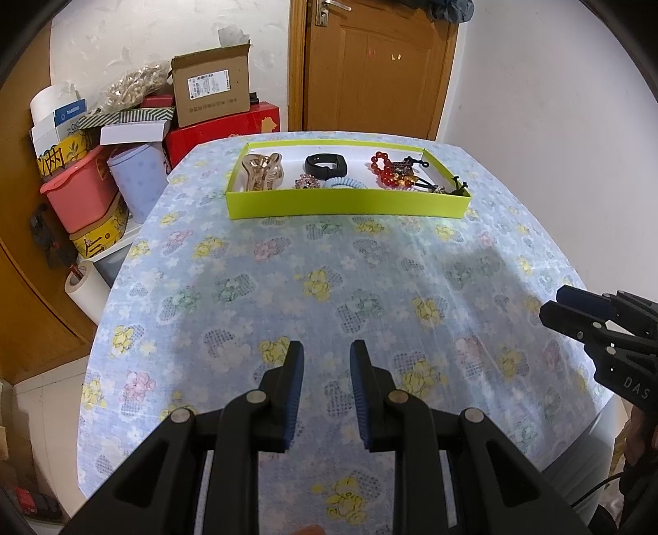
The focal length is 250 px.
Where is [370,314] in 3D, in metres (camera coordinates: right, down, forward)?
(0.033, 0.024, 0.185)

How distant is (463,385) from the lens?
149 millimetres

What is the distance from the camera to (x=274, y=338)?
0.169m

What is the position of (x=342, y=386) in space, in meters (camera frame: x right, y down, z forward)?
(0.011, 0.065, 0.150)

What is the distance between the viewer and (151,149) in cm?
52.8

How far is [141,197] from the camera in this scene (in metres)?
0.596

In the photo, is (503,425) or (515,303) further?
(515,303)

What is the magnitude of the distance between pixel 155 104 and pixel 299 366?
0.811m

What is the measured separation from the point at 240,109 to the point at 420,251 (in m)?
0.778

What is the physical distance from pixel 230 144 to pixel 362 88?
0.831 meters

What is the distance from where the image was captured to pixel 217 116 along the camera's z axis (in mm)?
632

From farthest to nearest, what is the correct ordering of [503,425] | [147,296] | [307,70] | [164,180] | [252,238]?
[307,70], [164,180], [252,238], [147,296], [503,425]

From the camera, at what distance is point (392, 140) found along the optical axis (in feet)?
1.453

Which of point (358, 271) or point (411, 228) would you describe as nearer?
point (358, 271)

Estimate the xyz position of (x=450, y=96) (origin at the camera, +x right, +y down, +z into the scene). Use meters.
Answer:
(0.727, -1.086, 1.044)

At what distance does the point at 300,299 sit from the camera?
0.191 m

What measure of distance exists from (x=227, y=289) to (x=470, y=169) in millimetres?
475

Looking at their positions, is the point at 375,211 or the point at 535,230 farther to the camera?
the point at 535,230

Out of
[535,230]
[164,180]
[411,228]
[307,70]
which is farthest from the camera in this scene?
[307,70]

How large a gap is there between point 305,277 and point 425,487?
17.6 cm

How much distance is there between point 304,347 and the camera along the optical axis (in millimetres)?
166

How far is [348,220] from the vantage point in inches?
10.04

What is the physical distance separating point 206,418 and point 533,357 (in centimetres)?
24.4
